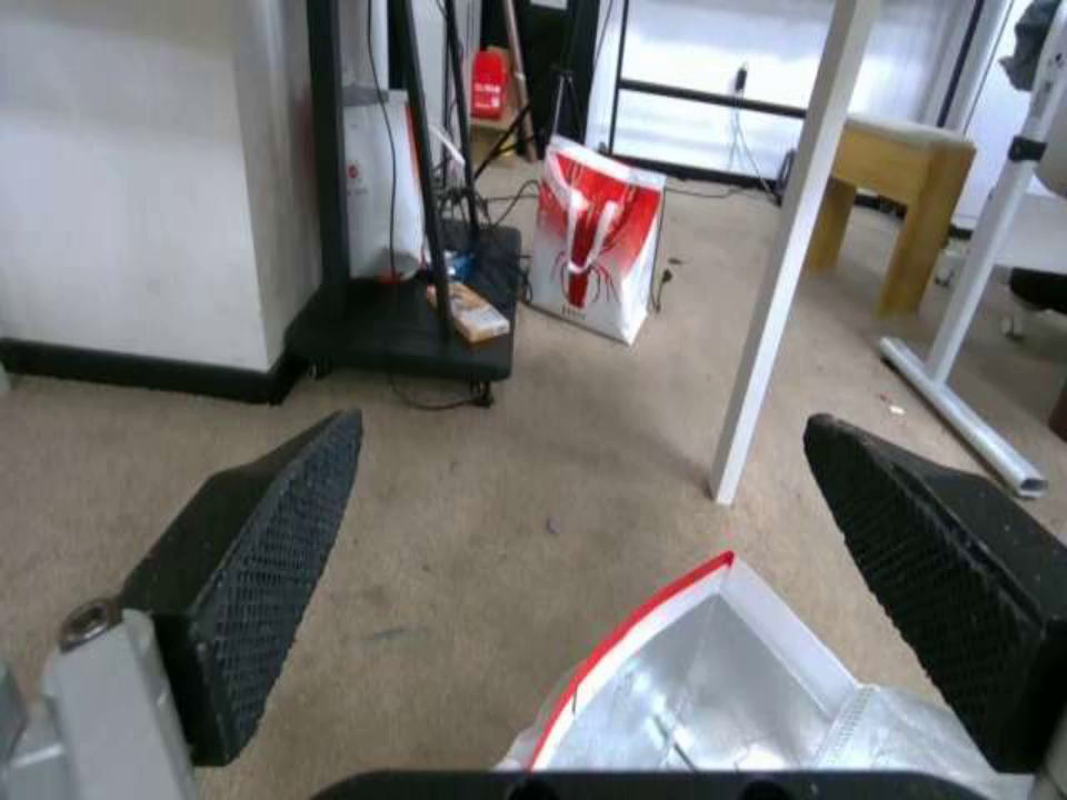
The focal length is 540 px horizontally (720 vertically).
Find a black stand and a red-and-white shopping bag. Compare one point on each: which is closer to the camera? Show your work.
Black stand: at (357, 323), depth ~ 103.3 cm
Red-and-white shopping bag: at (598, 207), depth ~ 122.1 cm
Depths: 103.3 < 122.1
Closer: black stand
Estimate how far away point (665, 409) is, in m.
1.121
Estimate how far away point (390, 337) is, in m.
1.019
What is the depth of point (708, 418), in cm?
111.4
